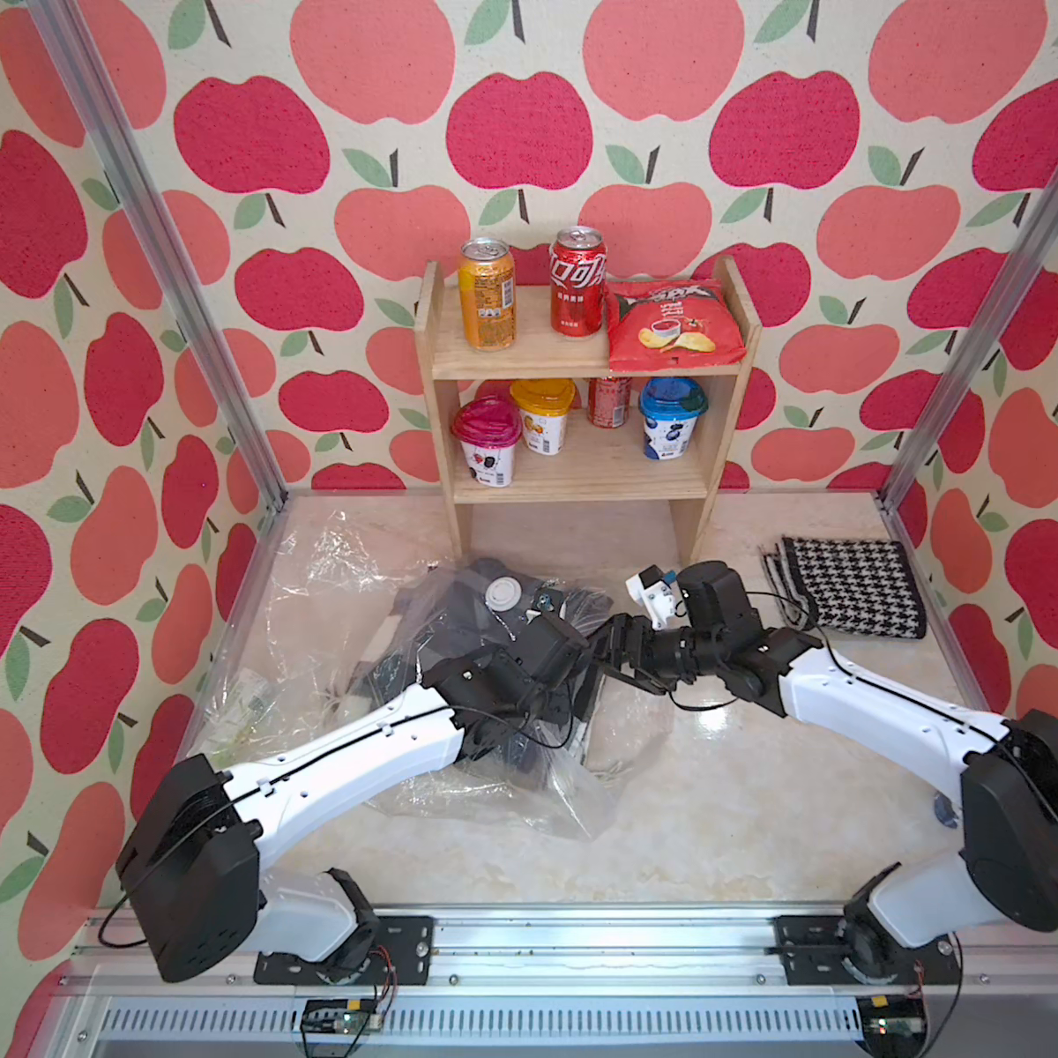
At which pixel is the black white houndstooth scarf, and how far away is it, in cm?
(871, 585), 104.2 cm
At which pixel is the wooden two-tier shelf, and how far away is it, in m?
(607, 463), 0.986 m
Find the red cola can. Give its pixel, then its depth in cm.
(578, 256), 73.2 cm
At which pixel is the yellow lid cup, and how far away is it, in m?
(543, 405), 0.920 m
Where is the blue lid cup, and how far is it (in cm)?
(672, 407), 91.0 cm
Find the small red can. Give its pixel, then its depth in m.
(608, 400), 0.982 m
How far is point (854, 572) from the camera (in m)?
1.062
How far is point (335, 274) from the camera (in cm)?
94.9
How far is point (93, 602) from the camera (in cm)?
77.3
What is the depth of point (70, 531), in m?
0.736
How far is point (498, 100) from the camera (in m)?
0.795
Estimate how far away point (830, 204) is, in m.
0.887
